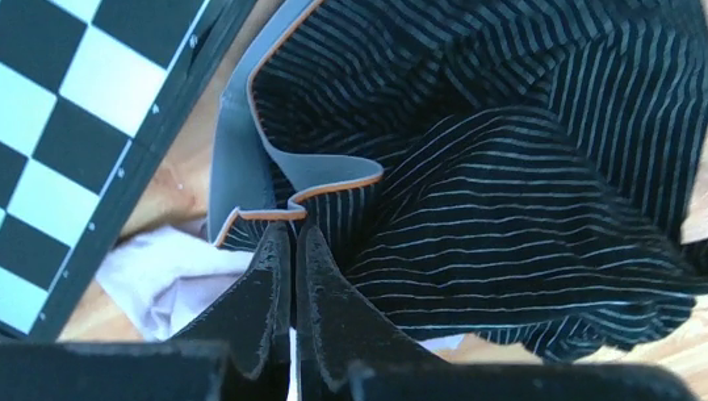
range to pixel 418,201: 20 centimeters
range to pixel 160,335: 30 centimeters
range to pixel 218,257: 28 centimeters
